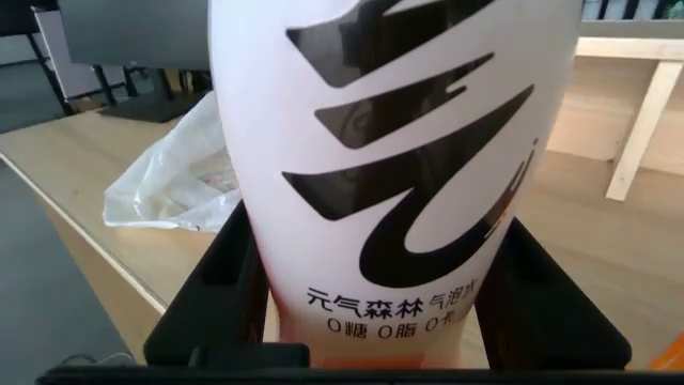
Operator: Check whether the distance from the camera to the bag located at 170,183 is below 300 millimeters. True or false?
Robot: false
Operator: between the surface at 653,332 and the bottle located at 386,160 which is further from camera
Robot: surface at 653,332
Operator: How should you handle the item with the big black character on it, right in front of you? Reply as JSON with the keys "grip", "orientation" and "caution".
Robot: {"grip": "firm but gentle, from both sides", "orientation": "keep upright", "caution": "avoid squeezing hard, shaking or dropping it"}
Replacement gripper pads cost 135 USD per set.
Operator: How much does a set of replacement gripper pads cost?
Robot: A set of replacement gripper pads costs 135 USD.
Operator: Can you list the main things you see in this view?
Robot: Drink bottle, black gripper jaws, plastic bag, wooden table, dark monitor
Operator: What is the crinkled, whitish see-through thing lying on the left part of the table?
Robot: A plastic bag
